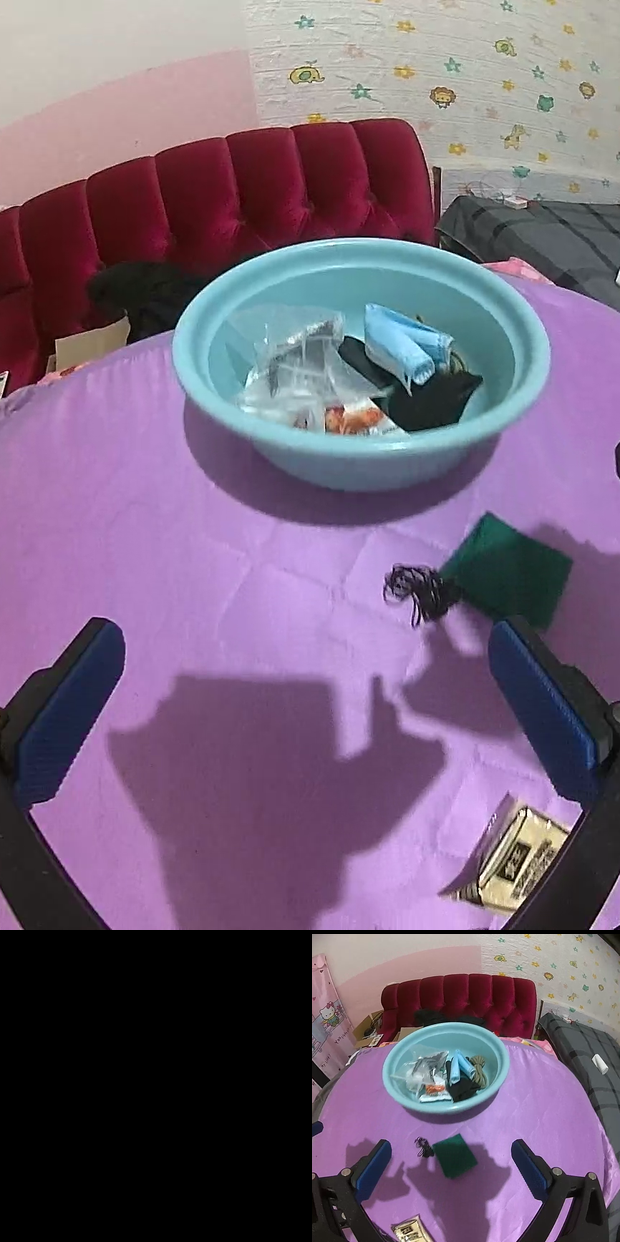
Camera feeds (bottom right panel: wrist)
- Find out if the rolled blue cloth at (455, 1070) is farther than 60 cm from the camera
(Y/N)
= N
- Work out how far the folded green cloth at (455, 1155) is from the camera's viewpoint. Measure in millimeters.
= 251
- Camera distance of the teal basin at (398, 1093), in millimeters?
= 241
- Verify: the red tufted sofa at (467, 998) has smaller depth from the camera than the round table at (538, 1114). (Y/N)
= N
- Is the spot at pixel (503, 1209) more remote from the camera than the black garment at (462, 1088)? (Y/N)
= N
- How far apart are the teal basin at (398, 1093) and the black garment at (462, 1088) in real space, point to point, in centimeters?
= 13.1
